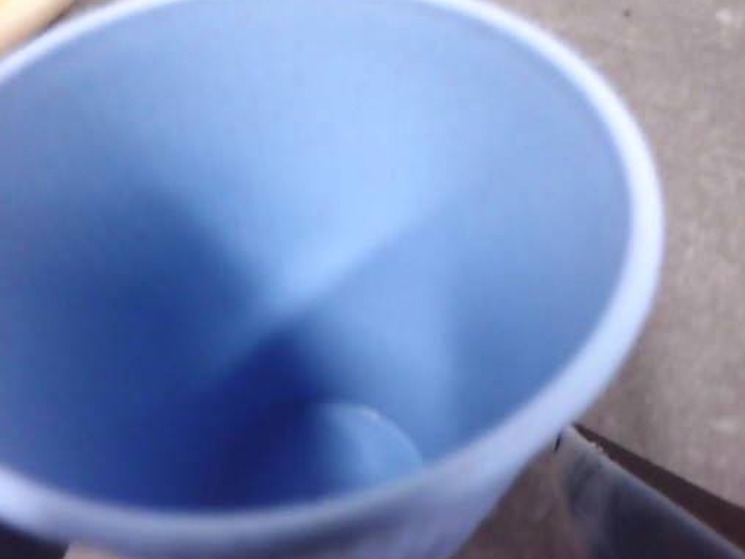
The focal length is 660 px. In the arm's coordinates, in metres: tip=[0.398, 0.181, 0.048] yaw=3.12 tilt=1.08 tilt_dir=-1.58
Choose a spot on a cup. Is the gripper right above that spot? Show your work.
Cup: pixel (288, 250)
Spot straight below the gripper: (328, 482)
Gap right in the image ≈ -0.007 m
Gap up in the image ≈ 0.023 m
Image right, in the arm's axes = (cos(yaw), sin(yaw)) = (cos(3.12), sin(3.12)) = (-1.000, 0.022)
Image up, in the arm's axes = (-sin(yaw), cos(yaw)) = (-0.022, -1.000)
Move = gap right * image right + gap up * image up = -0.007 * (-1.000, 0.022) + 0.023 * (-0.022, -1.000) = (0.006, -0.023) m
New position = tip + move = (0.398, 0.181) + (0.006, -0.023) = (0.404, 0.158) m
Length of the move = sqrt(0.006^2 + (-0.023)^2) = 0.024 m
Lined up (within 0.02 m)? 0.024 >= 0.02, so no
